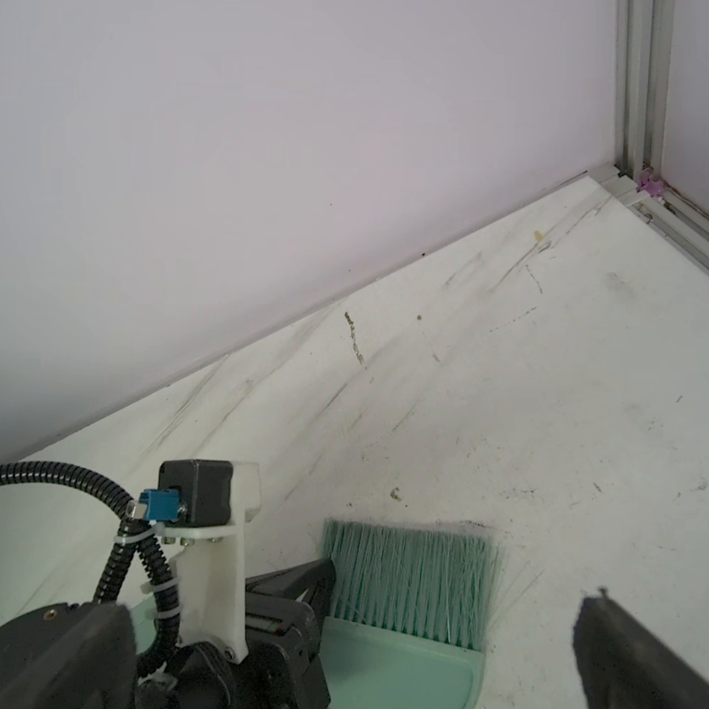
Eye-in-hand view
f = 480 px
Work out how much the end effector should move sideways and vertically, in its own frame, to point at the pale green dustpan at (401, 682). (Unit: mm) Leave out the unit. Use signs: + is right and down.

+34, +208

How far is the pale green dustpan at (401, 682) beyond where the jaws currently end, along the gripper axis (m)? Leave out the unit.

0.111

